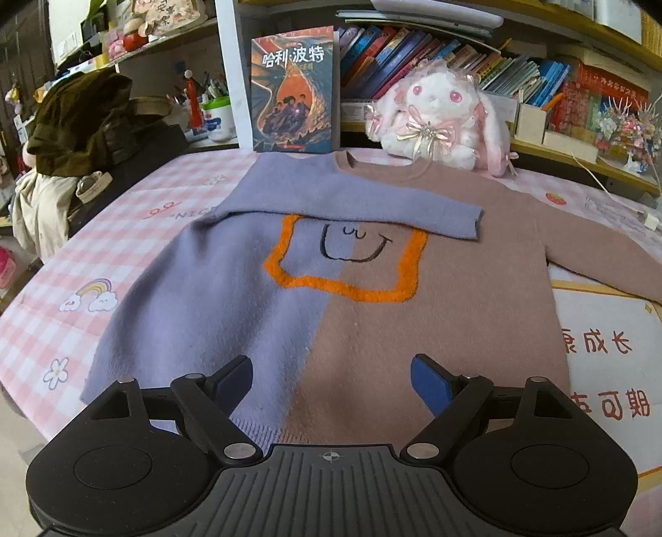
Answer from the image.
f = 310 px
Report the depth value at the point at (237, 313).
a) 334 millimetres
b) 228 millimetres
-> b
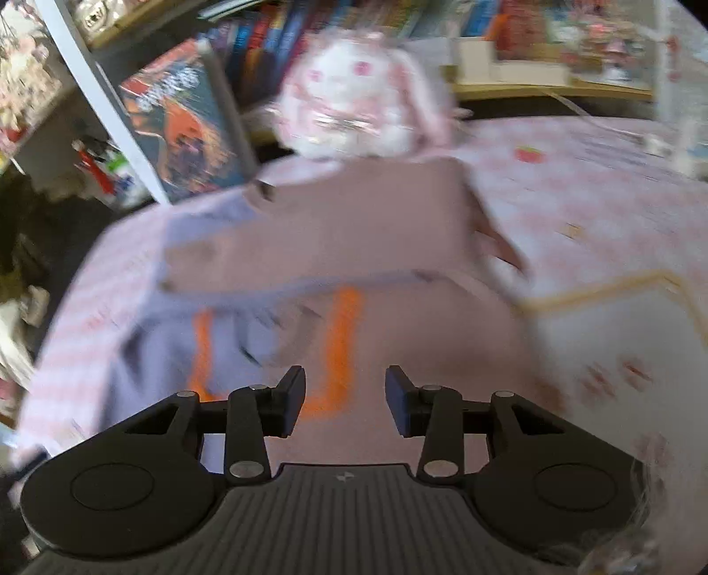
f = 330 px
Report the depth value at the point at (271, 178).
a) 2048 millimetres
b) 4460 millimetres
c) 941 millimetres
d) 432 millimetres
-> d
